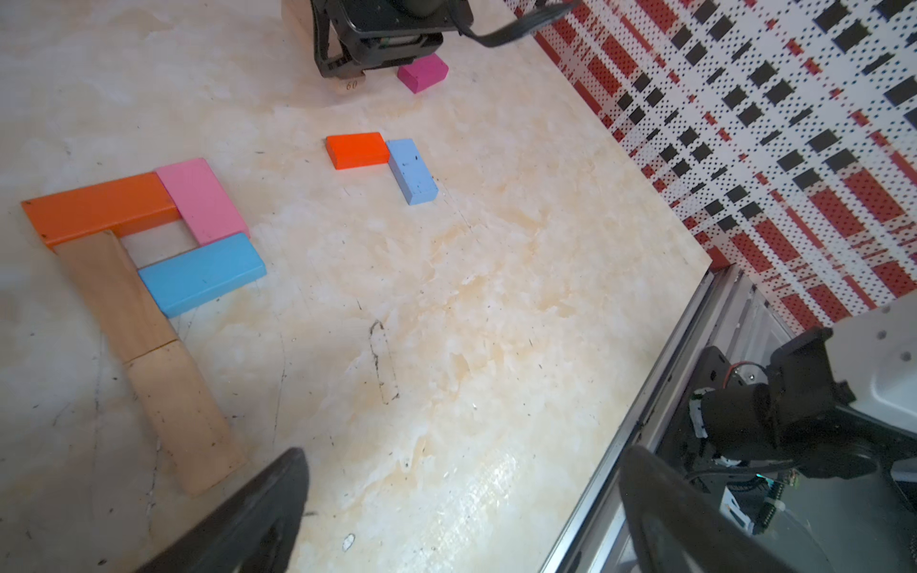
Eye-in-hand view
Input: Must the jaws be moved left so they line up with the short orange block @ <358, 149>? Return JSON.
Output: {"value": true}
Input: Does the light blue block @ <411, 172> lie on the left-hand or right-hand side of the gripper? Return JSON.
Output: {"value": "left"}
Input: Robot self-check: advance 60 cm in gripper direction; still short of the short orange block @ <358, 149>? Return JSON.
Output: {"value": false}
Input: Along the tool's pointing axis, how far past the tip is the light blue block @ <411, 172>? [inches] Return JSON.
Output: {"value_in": 9.8}
